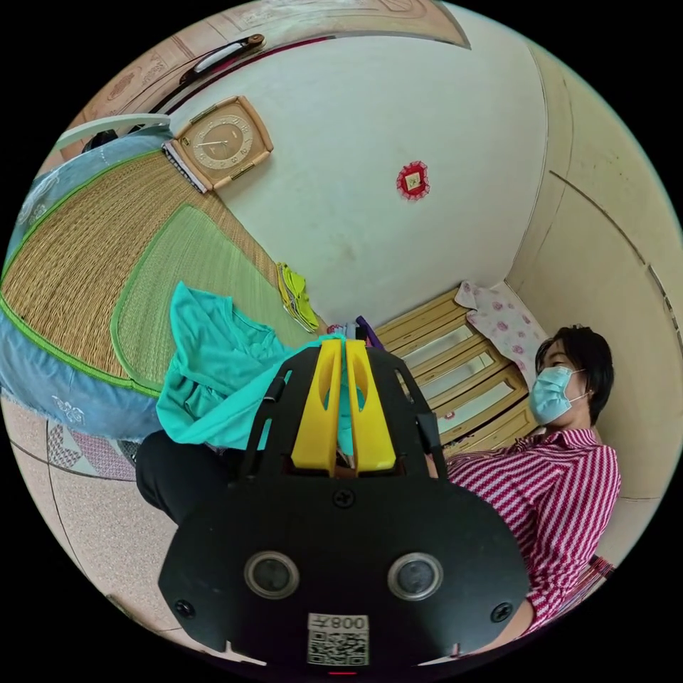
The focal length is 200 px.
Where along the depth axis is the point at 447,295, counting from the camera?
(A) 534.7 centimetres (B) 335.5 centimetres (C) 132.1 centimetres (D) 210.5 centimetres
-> D
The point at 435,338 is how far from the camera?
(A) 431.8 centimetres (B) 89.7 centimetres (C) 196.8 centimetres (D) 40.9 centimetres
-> C
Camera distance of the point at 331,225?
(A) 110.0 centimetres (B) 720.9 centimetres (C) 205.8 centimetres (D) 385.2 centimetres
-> A
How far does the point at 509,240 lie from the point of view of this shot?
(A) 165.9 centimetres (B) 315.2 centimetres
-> A
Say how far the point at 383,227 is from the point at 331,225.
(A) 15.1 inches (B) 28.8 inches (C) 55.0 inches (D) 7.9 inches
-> A
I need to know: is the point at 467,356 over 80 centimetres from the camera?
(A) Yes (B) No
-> A
